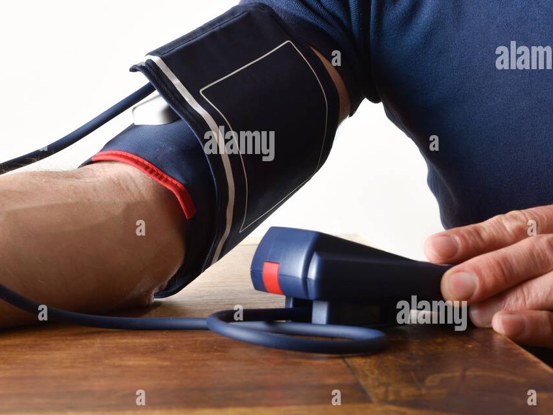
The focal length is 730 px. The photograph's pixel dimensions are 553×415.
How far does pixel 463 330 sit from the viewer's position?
0.47 metres

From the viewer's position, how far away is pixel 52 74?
94.4 inches

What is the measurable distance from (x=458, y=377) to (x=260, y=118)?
0.27m

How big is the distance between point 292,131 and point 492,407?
0.32 meters

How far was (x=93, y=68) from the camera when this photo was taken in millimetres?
2402

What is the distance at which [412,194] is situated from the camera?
7.98 feet

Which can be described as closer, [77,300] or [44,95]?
[77,300]

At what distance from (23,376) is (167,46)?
0.28 m

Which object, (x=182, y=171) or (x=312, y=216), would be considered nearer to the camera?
(x=182, y=171)

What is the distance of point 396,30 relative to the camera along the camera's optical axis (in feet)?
2.55

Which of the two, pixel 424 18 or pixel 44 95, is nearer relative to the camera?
pixel 424 18

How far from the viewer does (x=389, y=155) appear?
2.43m

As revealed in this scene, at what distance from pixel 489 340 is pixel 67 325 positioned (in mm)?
270

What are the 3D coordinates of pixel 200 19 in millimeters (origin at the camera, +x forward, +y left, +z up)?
(2432, 257, 637)

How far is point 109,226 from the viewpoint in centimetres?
51

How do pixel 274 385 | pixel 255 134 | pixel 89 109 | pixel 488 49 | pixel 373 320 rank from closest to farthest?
pixel 274 385 → pixel 373 320 → pixel 255 134 → pixel 488 49 → pixel 89 109

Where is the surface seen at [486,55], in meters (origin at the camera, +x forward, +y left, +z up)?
(0.76, -0.22, 0.16)

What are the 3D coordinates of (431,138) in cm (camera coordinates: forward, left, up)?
(81, -17, 8)

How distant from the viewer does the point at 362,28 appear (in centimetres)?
77

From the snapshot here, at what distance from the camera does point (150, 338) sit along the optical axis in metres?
0.45

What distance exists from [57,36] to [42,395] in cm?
226

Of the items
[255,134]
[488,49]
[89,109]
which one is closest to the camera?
[255,134]

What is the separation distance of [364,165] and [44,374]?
2123mm
